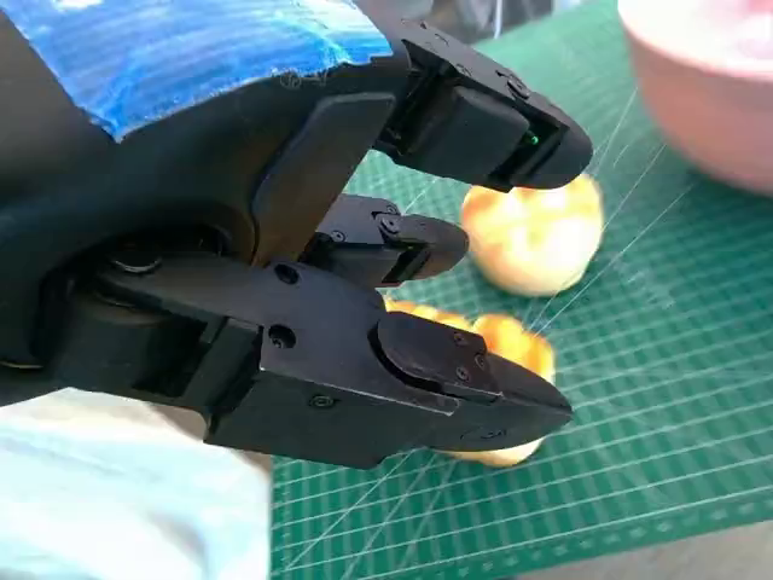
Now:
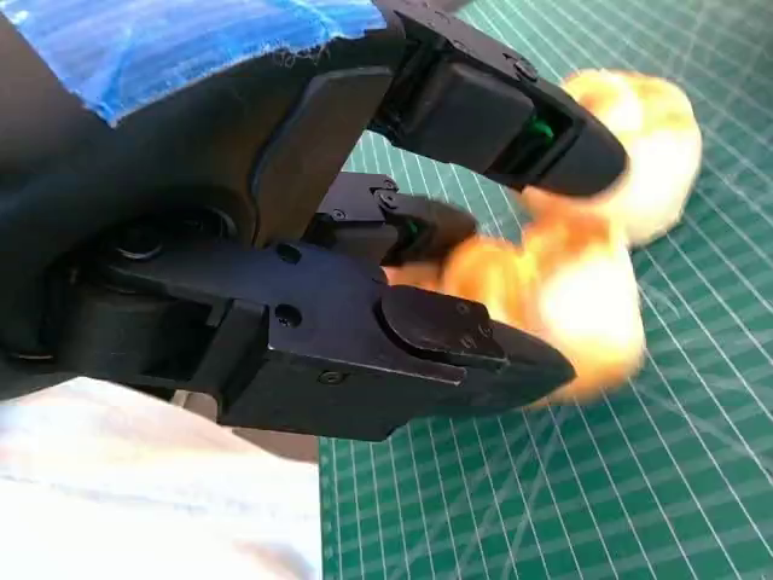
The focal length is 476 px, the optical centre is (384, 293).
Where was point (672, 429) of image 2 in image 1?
[552, 430]
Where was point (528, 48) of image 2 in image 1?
hidden
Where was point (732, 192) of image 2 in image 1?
[617, 267]
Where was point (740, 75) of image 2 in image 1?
[635, 182]
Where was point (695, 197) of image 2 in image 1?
[592, 266]
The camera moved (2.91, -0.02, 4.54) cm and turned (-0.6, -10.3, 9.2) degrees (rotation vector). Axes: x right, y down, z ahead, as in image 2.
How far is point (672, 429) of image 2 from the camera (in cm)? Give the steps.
In image 1: (552, 430)
Lens distortion: small
With the camera's turn undone = (552, 430) rotated by (0.6, 10.3, -9.2) degrees = (677, 398)
Disparity in y = 398 − 429 = -31 px
Pixels from centre = 398 − 293 = 105 px
Depth = (focal length × move down − pixels from centre × move ahead) / disparity = (476 × (-0.02) − 105 × 4.54) / (-31) = (-9.52 − 476.7) / (-31) = -486.22 / (-31) = 15.7 cm
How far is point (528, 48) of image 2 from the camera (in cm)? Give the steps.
In image 1: hidden, so can't triangulate
Depth by eye ≈ 32.4 cm
